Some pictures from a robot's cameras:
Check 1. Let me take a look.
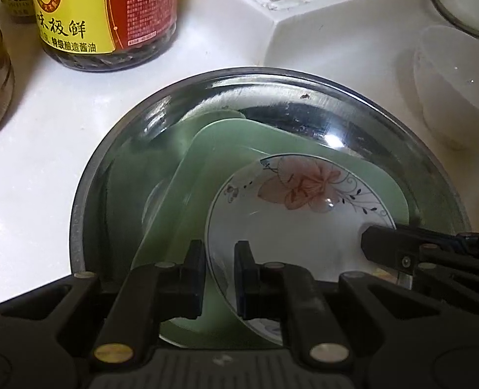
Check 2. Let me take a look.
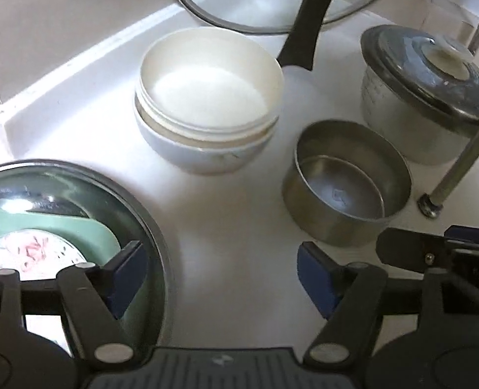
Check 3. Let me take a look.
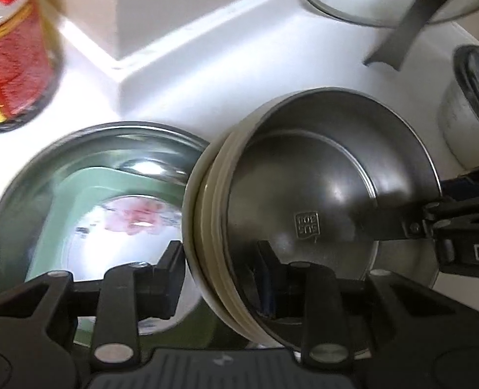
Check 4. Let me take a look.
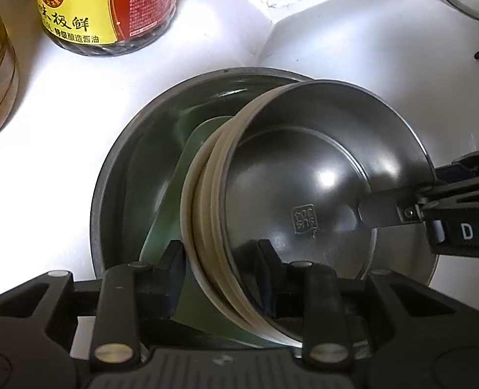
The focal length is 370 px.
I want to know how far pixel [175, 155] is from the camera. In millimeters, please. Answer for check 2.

289

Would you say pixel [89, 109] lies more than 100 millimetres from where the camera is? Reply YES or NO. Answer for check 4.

YES

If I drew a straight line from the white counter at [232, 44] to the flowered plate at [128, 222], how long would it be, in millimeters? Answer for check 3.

242

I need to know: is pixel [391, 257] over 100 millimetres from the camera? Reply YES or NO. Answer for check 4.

YES

